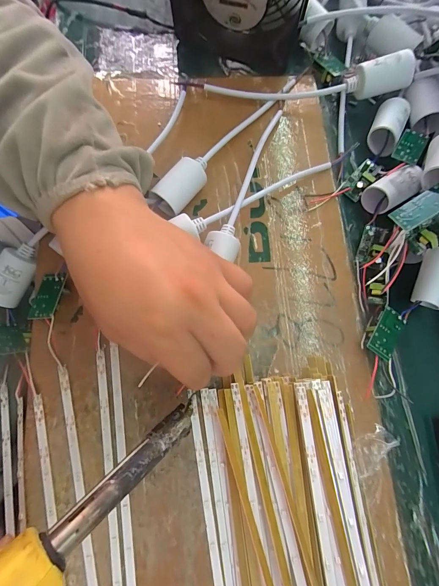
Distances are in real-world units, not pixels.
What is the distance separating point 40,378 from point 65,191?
14.4 centimetres

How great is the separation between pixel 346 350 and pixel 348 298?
0.042 metres

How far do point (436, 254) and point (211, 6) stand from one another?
11.14 inches

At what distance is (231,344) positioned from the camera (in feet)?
0.559

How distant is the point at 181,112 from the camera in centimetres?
28.5

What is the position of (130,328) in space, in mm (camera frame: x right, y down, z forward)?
(-48, 19, 155)

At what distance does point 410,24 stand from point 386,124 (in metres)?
0.109

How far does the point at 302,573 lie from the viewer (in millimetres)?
176

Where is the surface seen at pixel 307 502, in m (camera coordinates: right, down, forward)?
(0.056, 0.133, 0.184)

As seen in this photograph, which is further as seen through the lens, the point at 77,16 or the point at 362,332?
the point at 77,16

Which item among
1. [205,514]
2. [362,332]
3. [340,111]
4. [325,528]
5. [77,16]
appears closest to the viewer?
[325,528]

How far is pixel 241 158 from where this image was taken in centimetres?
26.9

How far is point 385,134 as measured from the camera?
0.844 ft

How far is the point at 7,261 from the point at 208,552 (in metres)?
0.258

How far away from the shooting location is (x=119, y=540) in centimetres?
19.5

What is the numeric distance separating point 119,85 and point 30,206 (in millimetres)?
190

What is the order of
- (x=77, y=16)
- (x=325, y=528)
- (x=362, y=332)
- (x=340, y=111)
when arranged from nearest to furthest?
1. (x=325, y=528)
2. (x=362, y=332)
3. (x=340, y=111)
4. (x=77, y=16)

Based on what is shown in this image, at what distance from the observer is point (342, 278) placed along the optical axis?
0.244 meters

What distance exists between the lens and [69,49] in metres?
0.208

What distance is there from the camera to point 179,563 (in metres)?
0.194

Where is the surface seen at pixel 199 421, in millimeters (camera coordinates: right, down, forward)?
(-15, 96, 215)

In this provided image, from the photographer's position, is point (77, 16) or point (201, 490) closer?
point (201, 490)

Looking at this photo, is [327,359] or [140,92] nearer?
[327,359]
